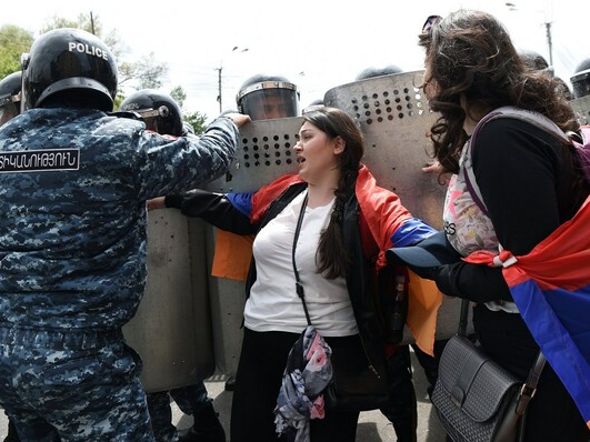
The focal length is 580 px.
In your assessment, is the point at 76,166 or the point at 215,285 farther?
the point at 215,285

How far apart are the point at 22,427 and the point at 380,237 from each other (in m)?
1.67

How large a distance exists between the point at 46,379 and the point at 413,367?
3.73m

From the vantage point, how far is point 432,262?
79.3 inches

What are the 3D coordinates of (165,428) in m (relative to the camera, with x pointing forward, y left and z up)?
(3.36, 0.75, -1.20)

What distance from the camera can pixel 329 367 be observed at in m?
2.50

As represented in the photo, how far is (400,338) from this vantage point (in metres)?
2.64

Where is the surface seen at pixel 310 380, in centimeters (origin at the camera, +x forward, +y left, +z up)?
(245, -7, -68)

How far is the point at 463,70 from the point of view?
179 centimetres

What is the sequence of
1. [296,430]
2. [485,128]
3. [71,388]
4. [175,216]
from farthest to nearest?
[175,216]
[296,430]
[71,388]
[485,128]

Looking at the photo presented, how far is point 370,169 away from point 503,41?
1499 mm

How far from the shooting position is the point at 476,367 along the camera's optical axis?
75.3 inches

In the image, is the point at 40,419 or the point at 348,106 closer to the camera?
the point at 40,419

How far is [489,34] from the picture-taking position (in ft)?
5.87

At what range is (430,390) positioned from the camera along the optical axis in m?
3.73

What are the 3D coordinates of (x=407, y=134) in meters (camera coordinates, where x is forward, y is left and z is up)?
(3.22, -0.63, 0.48)

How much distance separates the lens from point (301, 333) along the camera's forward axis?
2570mm

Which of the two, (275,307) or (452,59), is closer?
(452,59)

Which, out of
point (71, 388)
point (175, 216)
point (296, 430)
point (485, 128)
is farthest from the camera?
point (175, 216)

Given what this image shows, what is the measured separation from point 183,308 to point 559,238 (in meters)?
2.26

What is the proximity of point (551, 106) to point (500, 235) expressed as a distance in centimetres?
46

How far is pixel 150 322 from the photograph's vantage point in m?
3.22

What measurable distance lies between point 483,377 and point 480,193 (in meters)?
0.60
